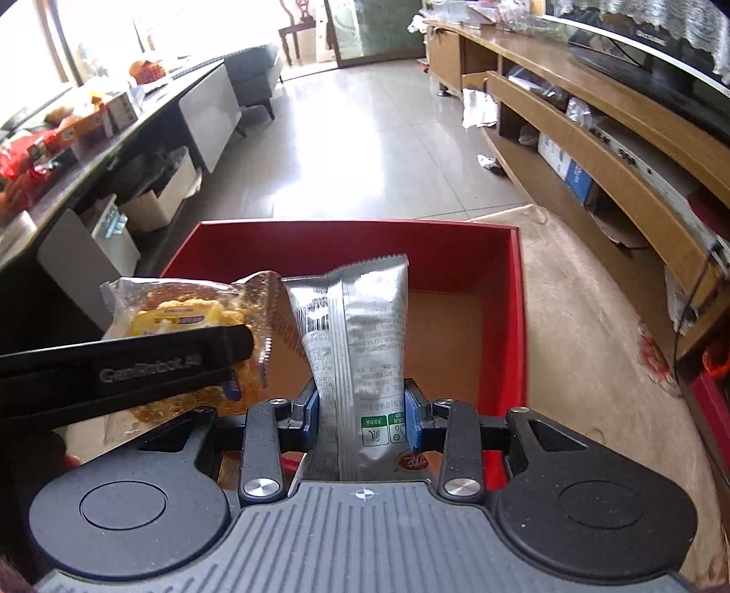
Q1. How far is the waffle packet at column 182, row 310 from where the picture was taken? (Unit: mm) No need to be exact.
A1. about 153 millimeters

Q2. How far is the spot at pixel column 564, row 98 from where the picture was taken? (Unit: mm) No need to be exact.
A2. about 459 millimeters

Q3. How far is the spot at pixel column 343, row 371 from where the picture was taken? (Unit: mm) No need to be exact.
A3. about 126 millimeters

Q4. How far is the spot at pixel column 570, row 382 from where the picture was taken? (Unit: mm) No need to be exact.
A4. about 206 millimeters

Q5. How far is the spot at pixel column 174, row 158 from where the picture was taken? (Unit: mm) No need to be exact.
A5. about 742 millimeters

